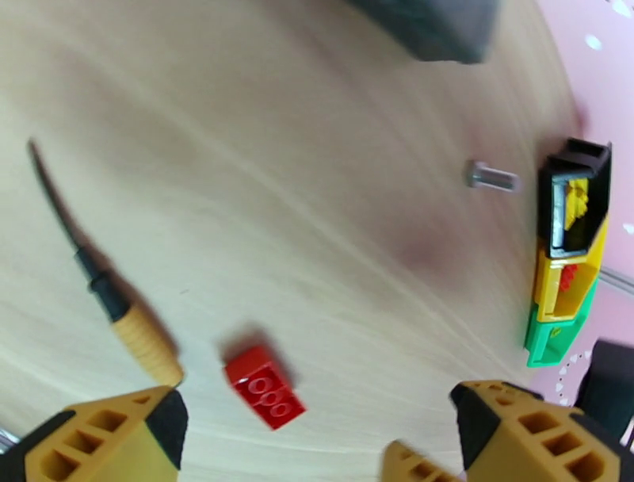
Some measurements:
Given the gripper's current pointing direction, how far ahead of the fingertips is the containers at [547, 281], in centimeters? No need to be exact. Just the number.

25

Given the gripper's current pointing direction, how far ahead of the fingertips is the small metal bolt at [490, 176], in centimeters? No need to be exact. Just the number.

19

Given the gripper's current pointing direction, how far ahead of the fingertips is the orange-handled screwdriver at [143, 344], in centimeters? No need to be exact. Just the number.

6

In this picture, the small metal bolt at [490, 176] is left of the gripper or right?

right

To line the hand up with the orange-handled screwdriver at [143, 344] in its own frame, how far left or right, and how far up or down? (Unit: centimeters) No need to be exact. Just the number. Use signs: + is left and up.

[10, -3]

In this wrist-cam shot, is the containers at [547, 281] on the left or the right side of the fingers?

right

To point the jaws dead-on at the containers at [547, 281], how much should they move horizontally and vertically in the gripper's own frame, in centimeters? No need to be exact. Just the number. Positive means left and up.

[-32, -13]

